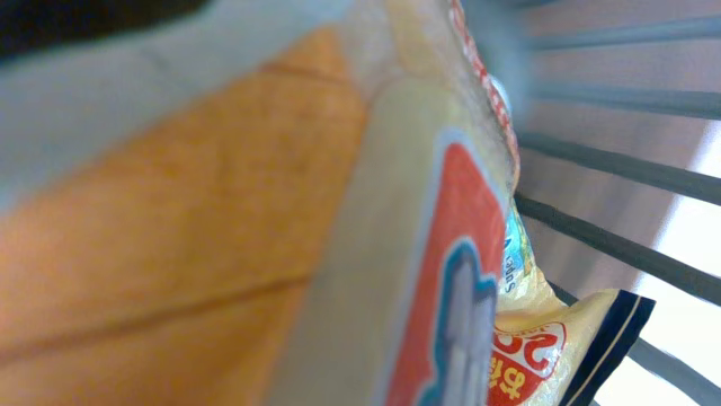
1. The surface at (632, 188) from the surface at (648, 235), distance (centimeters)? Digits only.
2.2
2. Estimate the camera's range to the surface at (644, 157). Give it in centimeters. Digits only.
16.5
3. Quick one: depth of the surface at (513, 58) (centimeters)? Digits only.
21.1
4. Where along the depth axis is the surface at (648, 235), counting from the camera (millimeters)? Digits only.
160
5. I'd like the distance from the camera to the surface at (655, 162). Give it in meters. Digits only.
0.161
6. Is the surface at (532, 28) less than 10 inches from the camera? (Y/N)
Y
